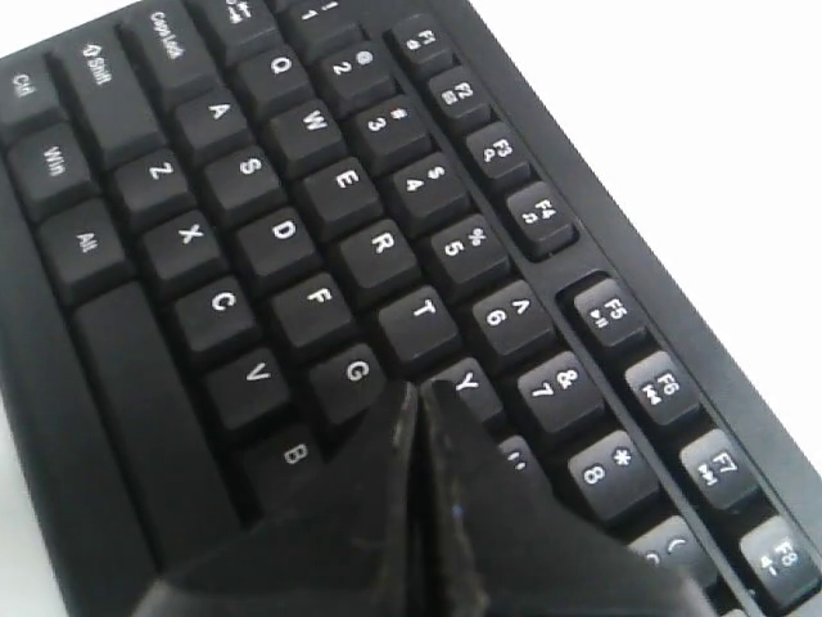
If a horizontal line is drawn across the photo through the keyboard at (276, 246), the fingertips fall below it.
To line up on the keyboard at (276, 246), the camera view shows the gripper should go up.
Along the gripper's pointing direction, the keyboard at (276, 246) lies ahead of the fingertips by 3.7 centimeters.
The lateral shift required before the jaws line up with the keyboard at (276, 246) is 3.1 centimeters to the left.
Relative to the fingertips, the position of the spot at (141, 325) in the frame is higher.
